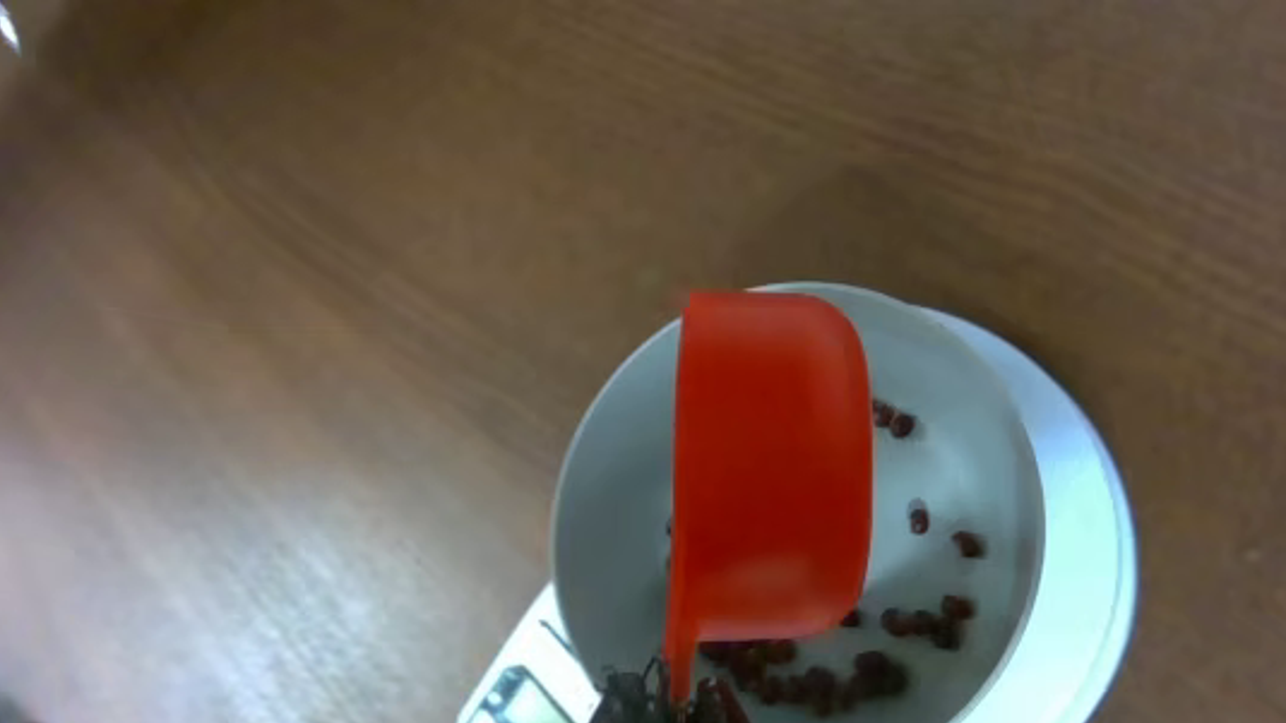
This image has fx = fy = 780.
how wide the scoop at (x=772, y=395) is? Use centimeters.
2.5cm
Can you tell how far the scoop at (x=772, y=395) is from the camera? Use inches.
4.0in
